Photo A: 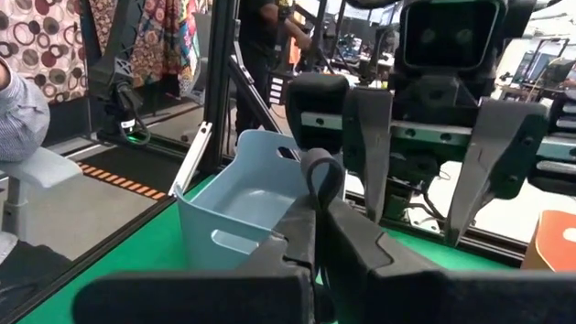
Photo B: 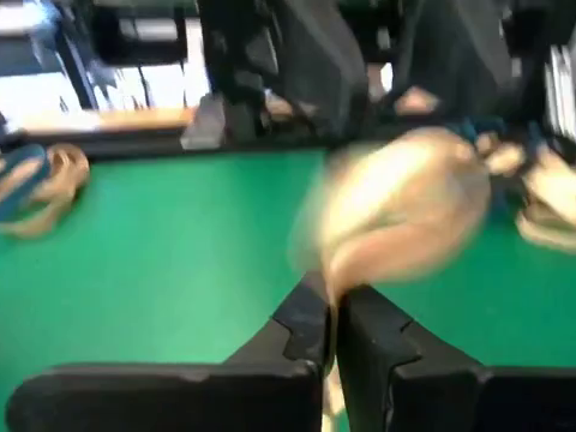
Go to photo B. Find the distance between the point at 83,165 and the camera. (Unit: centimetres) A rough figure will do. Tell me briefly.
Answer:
Around 47 cm.
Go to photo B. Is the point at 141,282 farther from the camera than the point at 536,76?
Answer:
No.
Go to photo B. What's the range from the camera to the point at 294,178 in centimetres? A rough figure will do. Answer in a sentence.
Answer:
It's roughly 45 cm from the lens.
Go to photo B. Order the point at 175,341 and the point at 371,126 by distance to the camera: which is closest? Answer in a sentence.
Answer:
It's the point at 175,341.
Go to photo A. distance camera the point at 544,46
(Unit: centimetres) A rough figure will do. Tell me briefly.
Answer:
Roughly 389 cm.
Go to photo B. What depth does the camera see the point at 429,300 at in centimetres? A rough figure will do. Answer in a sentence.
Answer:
Its depth is about 31 cm.
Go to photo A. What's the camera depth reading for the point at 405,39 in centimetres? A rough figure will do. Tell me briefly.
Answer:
Close to 17 cm.
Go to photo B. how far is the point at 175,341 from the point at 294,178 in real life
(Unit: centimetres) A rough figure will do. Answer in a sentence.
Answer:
That's roughly 23 cm.
